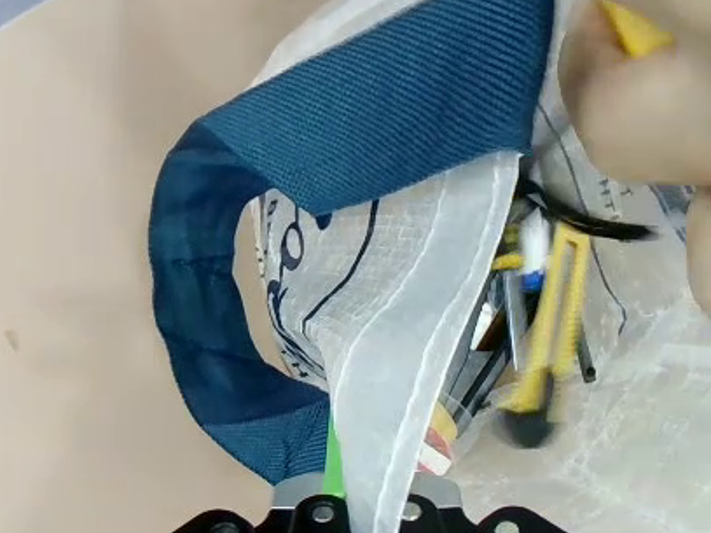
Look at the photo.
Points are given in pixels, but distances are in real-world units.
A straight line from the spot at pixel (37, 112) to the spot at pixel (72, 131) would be 1.1in long.
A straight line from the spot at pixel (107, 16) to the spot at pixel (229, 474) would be 11.8in long.
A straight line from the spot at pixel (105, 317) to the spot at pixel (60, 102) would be 5.4in long.
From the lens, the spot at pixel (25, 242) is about 13.8in away.
